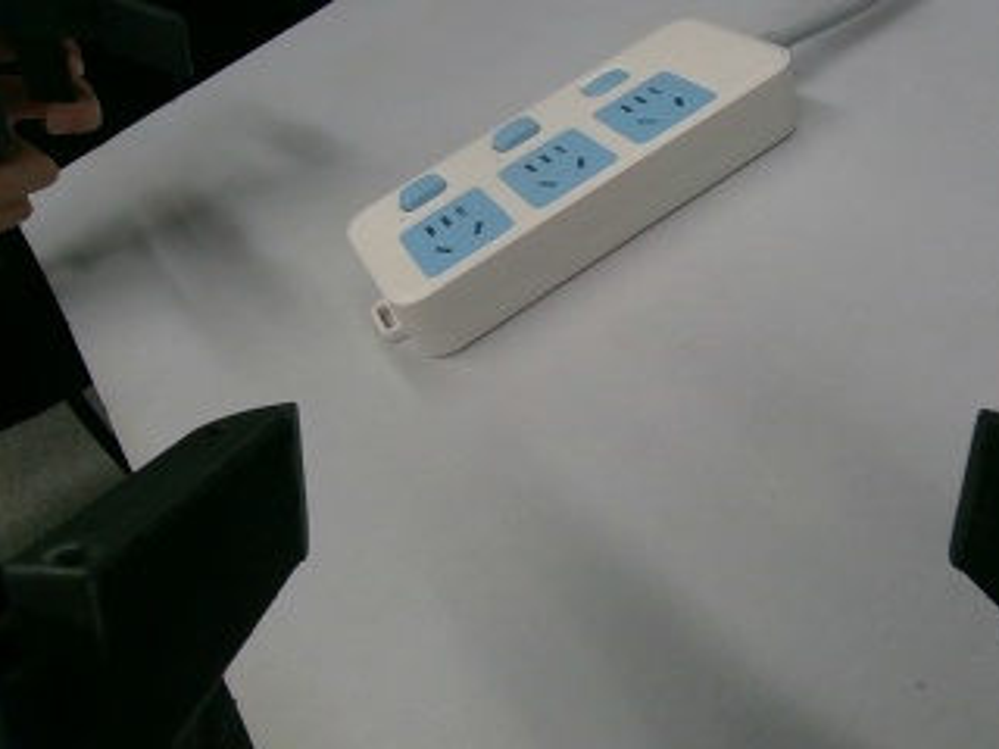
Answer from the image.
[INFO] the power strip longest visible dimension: 16.4 cm
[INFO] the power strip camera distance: 22.9 cm
